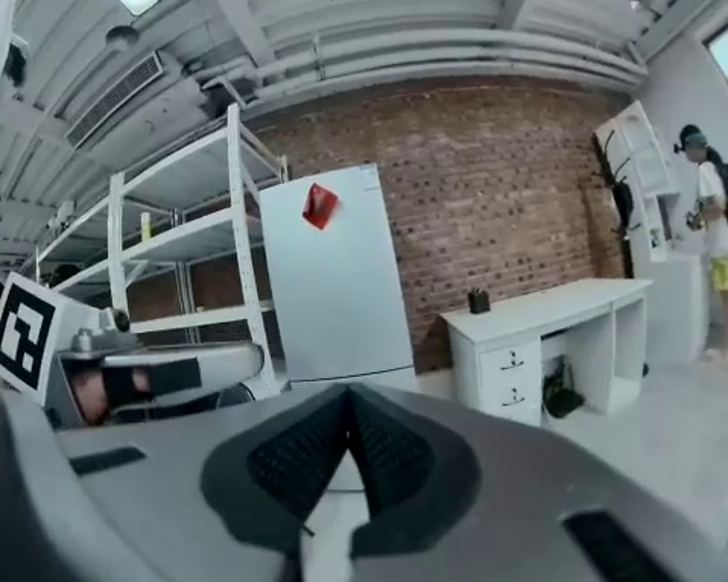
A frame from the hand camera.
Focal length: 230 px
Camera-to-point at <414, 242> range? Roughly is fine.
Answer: About 5 ft.
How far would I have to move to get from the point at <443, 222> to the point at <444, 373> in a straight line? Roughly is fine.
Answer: About 3 ft.
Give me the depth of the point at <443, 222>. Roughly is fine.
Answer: About 5 ft.
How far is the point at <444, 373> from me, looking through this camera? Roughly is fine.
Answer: About 5 ft.
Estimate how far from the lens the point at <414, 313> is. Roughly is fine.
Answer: About 5 ft.
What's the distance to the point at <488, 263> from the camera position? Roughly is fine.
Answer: About 5 ft.
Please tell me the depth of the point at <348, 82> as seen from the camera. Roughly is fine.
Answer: About 4 ft.
